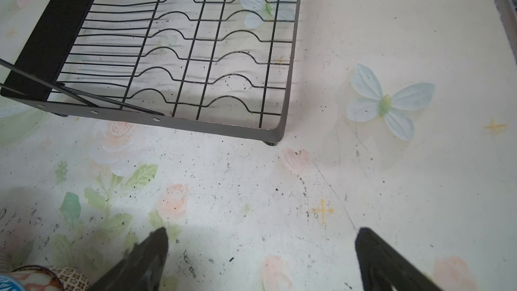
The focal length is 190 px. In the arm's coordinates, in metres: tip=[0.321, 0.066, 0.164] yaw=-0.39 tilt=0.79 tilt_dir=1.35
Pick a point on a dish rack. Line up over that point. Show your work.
Dish rack: pixel (161, 42)
Spot straight below the gripper: (280, 212)
Gap right in the picture ≈ -0.185 m
Gap up in the picture ≈ 0.244 m
Picture right, in the arm's axes = (cos(yaw), sin(yaw)) = (cos(-0.39), sin(-0.39)) = (0.925, -0.380)
Picture up, in the arm's axes = (-sin(yaw), cos(yaw)) = (0.380, 0.925)
Move = gap right × picture right + gap up × picture up = -0.185 × (0.925, -0.380) + 0.244 × (0.380, 0.925) = (-0.078, 0.296) m
New position = tip + move = (0.321, 0.066) + (-0.078, 0.296) = (0.243, 0.362) m
Length of the move = √((-0.078)² + 0.296²) = 0.306 m
Lined up before moving (within 0.02 m)? 0.306 ≥ 0.02, so no
